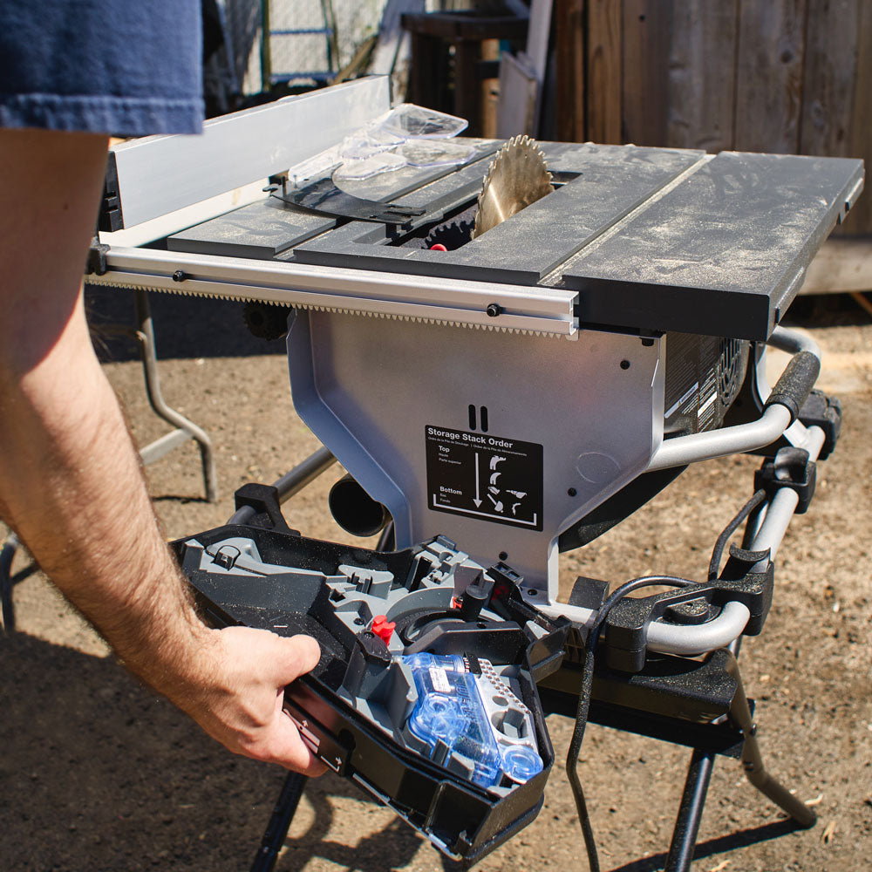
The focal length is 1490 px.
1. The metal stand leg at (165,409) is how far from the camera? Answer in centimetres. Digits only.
278.5
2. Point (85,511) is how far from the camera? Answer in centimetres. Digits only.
110.5
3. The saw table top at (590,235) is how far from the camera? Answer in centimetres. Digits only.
142.4
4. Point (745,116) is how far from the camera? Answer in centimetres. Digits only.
350.3
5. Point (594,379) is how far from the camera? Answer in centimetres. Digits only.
140.2
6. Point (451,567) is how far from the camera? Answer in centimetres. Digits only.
140.7
